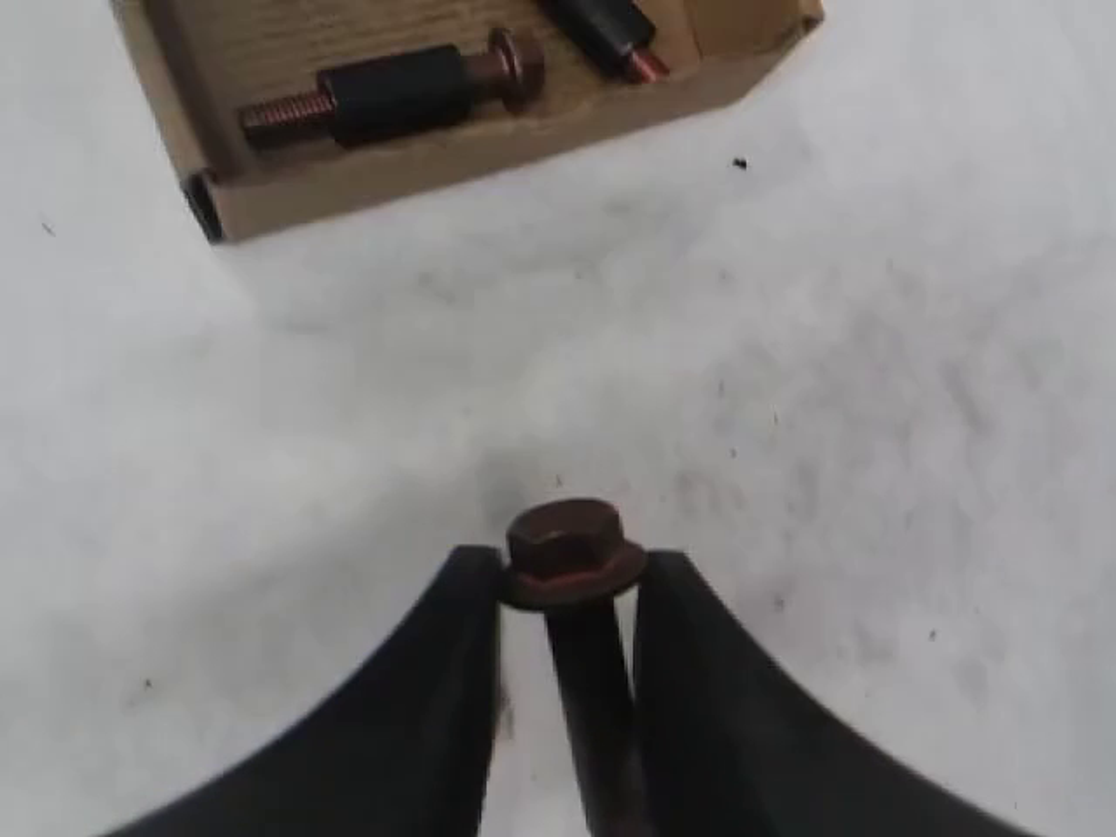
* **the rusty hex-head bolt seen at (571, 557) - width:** 1.5 cm
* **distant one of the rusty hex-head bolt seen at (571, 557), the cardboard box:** the cardboard box
